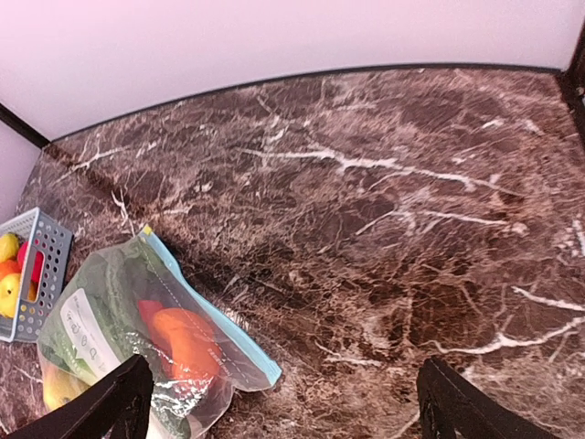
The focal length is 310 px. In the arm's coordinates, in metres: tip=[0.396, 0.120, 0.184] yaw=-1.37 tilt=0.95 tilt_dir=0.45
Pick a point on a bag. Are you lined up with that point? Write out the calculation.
Bag: pixel (129, 304)
Spot straight below the gripper: (352, 367)
Offset right in the picture ≈ -0.184 m
Offset up in the picture ≈ 0.050 m
Picture right, in the arm's axes = (cos(yaw), sin(yaw)) = (cos(-1.37), sin(-1.37)) = (0.199, -0.980)
Picture up, in the arm's axes = (-sin(yaw), cos(yaw)) = (0.980, 0.199)
Move = offset right × picture right + offset up × picture up = -0.184 × (0.199, -0.980) + 0.050 × (0.980, 0.199) = (0.012, 0.190) m
New position = tip + move = (0.396, 0.120) + (0.012, 0.190) = (0.408, 0.310) m
Distance to move = √(0.012² + 0.190²) = 0.190 m
Lined up (within 0.02 m)? 0.190 ≥ 0.02, so no
